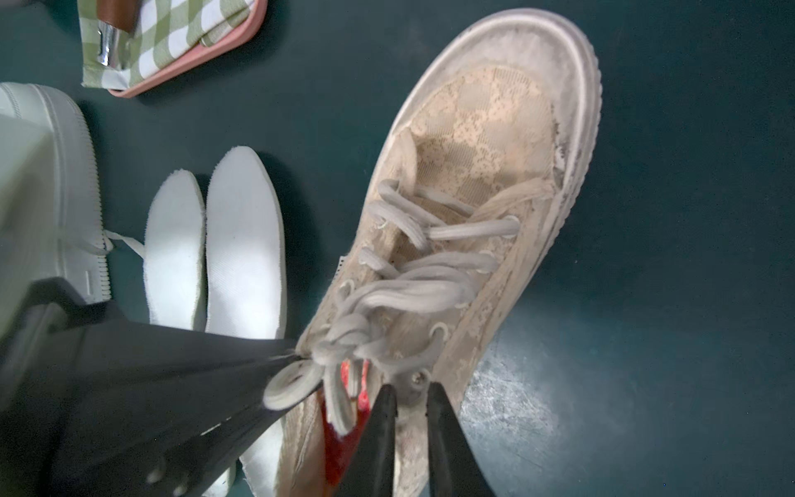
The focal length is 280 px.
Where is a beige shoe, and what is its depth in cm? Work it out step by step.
Pixel: (478, 174)
Edge pixels: (366, 196), (528, 282)
Size in pixels = √((528 - 366)² + (282 - 196)²) = 183 px
Actual size ≈ 8.2 cm
Distance from the camera = focal length · actual size / size in pixels = 280 · 8.2 / 183 = 12.5 cm
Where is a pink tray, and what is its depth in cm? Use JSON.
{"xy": [200, 54], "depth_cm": 23.7}
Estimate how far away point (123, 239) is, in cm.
30.2
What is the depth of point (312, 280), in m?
0.213
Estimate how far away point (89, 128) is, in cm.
33.4
